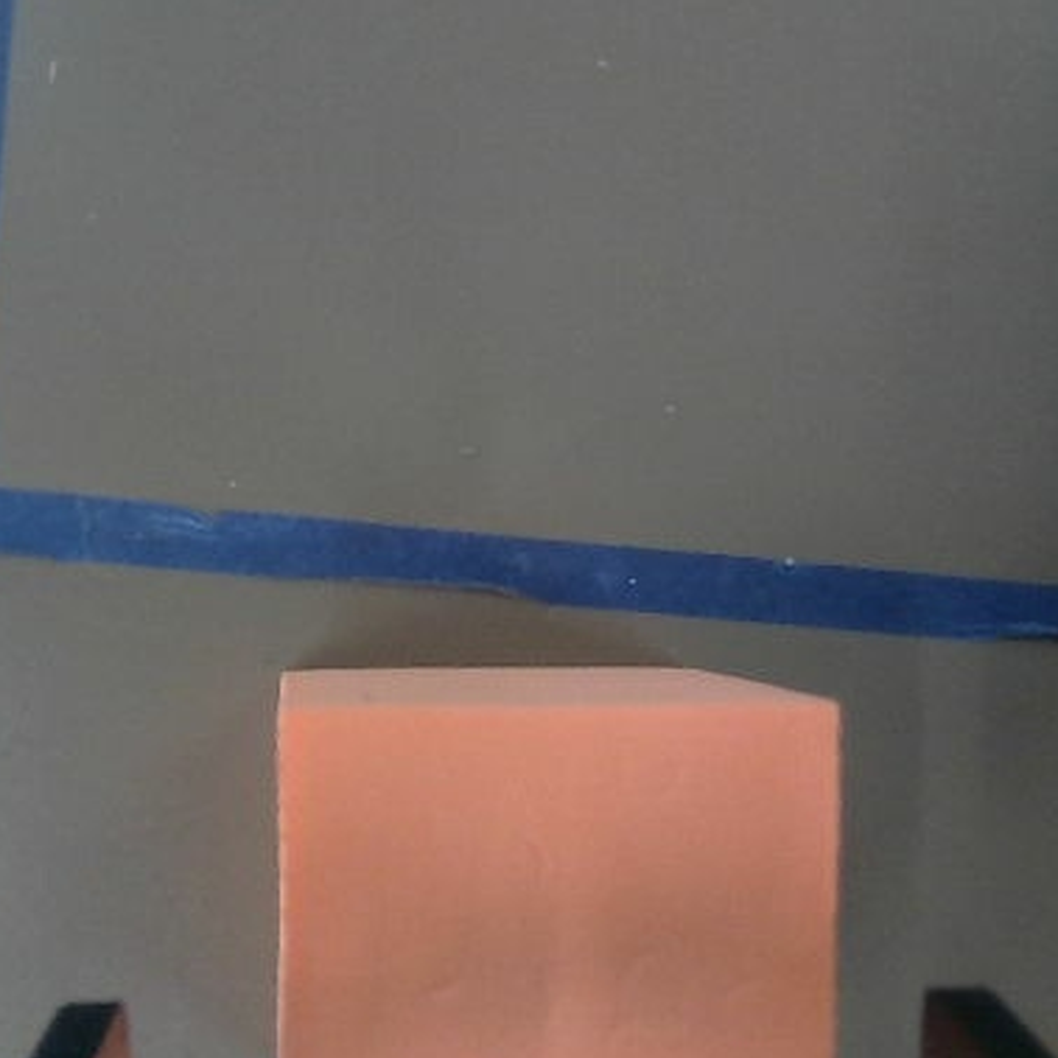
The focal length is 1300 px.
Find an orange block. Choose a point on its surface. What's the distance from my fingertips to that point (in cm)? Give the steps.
Where the fingertips would meet: at (516, 1026), depth ≈ 16.0 cm
Orange block: at (561, 919), depth ≈ 13.6 cm
Ahead = object depth - fingertip depth = 13.6 - 16.0 = -2.4 cm
Right of the fingertips ≈ 0.3 cm
Down from the fingertips ≈ -2.0 cm
Distance = √(ahead² + right² + down²) = √((-2.4)² + 0.3² + (-2.0)²) = 3.1 cm
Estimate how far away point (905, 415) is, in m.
0.20
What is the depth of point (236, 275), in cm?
19.5
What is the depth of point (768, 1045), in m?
0.14
